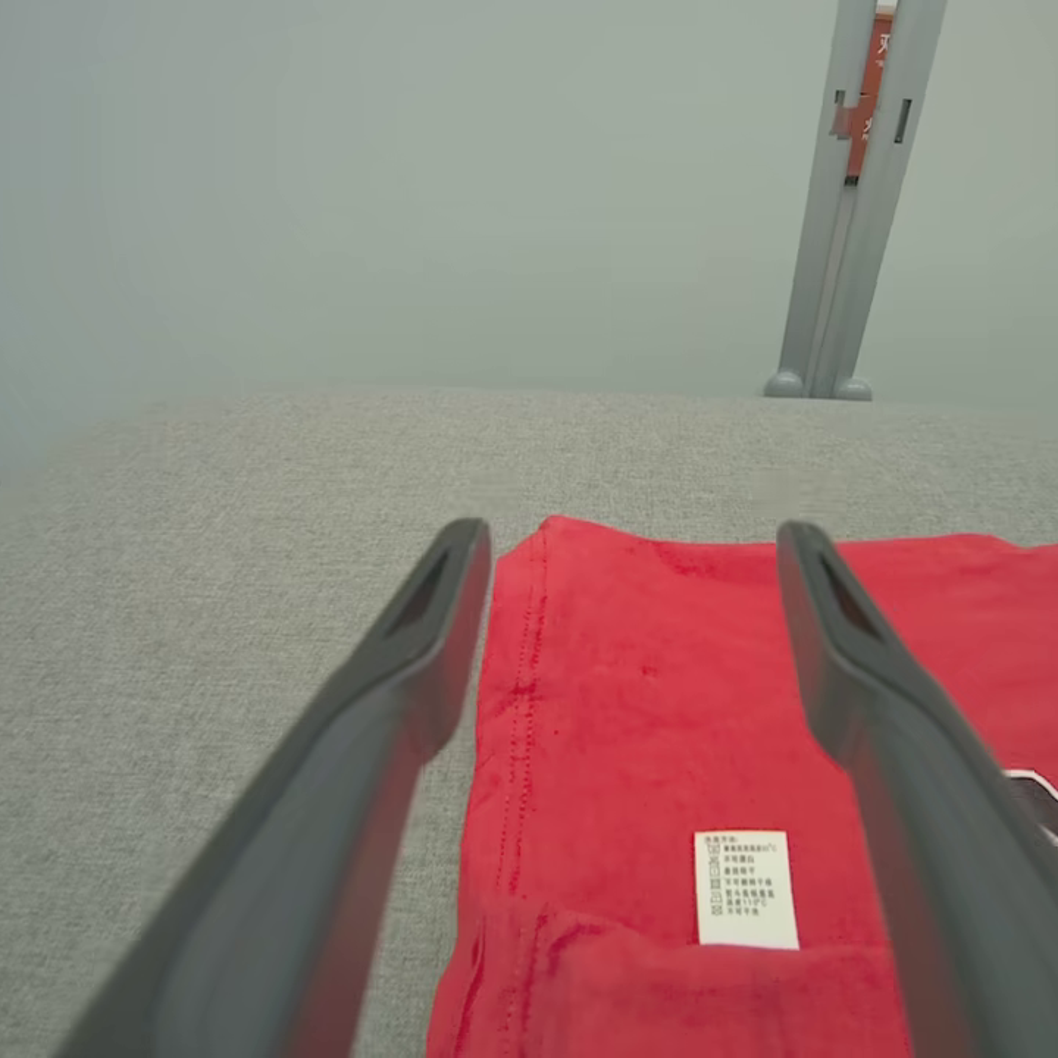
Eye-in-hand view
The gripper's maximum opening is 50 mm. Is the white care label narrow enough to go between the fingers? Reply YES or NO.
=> YES.
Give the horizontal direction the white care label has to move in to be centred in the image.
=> Left.
